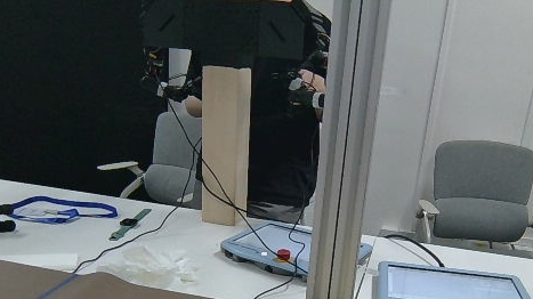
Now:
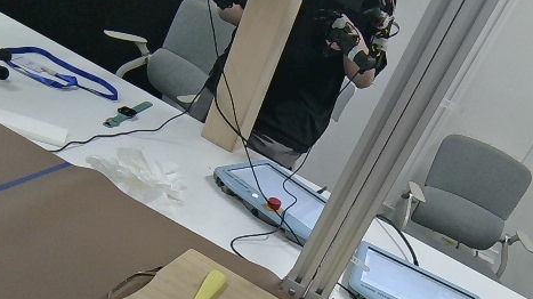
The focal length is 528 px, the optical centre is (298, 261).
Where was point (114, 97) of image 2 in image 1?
[114, 214]
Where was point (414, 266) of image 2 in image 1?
[440, 268]
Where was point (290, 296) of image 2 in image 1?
out of view
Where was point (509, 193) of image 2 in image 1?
[519, 177]
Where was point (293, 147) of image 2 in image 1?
[293, 204]
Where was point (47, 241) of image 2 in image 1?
out of view
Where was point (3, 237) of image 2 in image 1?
out of view
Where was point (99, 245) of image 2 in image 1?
out of view
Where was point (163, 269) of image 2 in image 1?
out of view
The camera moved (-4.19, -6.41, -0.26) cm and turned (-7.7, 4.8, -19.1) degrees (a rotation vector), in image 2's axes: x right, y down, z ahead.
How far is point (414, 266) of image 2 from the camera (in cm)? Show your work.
Same point in image 1: (440, 268)
Lens distortion: small
With the camera's turn undone = (440, 268) rotated by (7.7, -4.8, 19.1) degrees = (396, 237)
Disparity in y = 237 - 266 = -29 px
Pixels from centre = 237 - 261 = -24 px
Depth = (focal length * move down - pixels from centre * move ahead) / disparity = (528 * (-6.41) - (-24) * (-0.26)) / (-29) = (-3384.48 - 6.24) / (-29) = -3390.72 / (-29) = 116.9 cm
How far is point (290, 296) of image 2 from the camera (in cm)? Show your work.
Same point in image 1: out of view, so can't triangulate
Depth by eye: about 71.3 cm
